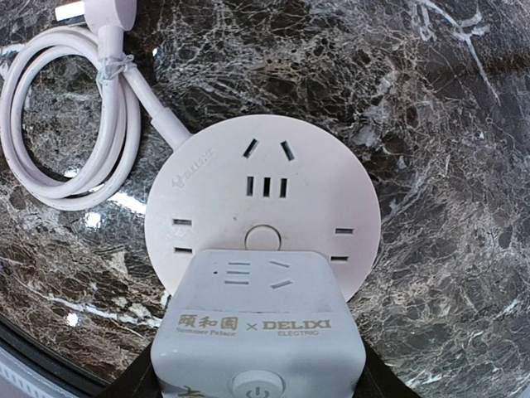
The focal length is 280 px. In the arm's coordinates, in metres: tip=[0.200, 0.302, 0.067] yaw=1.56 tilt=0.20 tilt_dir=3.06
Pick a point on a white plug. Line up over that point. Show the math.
White plug: at (258, 325)
Spot straight below the gripper: (256, 270)
Offset right in the picture ~ 0.001 m
Offset up in the picture ~ 0.026 m, ignoring height (the point only appears below the landing spot because of the viewpoint)
Picture right, in the arm's axes = (cos(yaw), sin(yaw)) = (cos(1.56), sin(1.56)) = (0.011, 1.000)
Picture up, in the arm's axes = (-sin(yaw), cos(yaw)) = (-1.000, 0.011)
Move = offset right * picture right + offset up * picture up = 0.001 * (0.011, 1.000) + 0.026 * (-1.000, 0.011) = (-0.026, 0.001) m
Target = tip + move = (0.200, 0.302) + (-0.026, 0.001) = (0.174, 0.303) m
Length of the move = sqrt((-0.026)**2 + 0.001**2) = 0.026 m
Lined up to begin with (within 0.02 m)? 0.026 >= 0.02, so no
